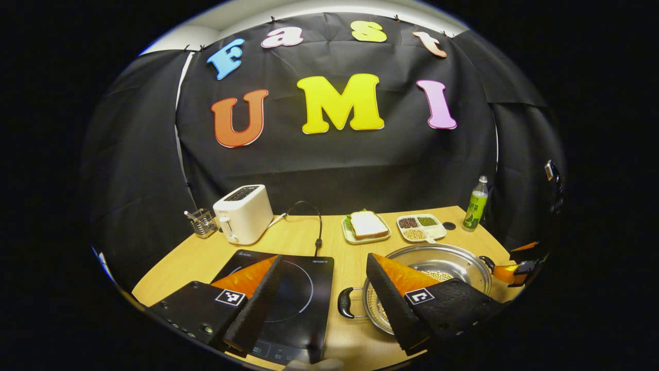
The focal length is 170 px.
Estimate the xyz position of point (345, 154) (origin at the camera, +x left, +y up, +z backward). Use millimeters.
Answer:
(-71, 157, -653)

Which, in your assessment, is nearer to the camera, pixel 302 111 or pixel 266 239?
pixel 266 239

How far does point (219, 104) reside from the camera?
576mm

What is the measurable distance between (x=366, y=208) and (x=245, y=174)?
576mm

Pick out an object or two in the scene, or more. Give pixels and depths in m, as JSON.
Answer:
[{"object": "induction cooktop", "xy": [288, 299], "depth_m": 0.234}]

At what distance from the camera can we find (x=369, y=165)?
0.659 meters

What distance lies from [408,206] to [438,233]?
12.16 inches

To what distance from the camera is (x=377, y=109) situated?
59.0cm

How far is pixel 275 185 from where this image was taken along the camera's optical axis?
696 millimetres

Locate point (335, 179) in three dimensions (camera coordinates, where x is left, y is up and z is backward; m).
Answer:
(-0.032, 0.044, -0.681)

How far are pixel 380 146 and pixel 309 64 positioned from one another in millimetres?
532

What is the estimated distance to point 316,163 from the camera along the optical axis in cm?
66.7

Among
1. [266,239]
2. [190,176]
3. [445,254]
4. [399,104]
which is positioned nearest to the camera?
[445,254]

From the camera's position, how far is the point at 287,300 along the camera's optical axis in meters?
0.231

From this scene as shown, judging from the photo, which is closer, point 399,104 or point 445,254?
point 445,254

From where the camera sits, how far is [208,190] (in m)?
0.710

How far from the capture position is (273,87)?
0.569m

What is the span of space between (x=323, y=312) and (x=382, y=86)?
0.848 metres
